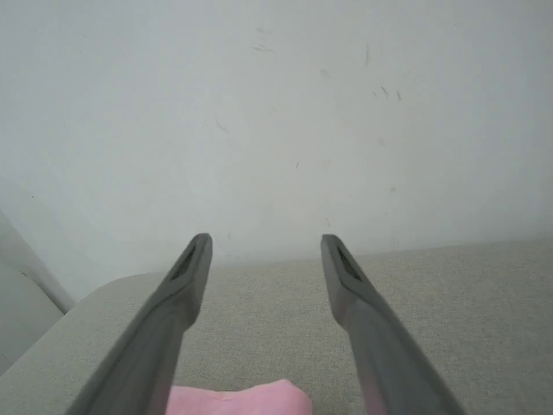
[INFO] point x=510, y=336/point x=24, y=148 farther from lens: point x=24, y=148
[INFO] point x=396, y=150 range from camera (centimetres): 47
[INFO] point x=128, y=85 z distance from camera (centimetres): 52
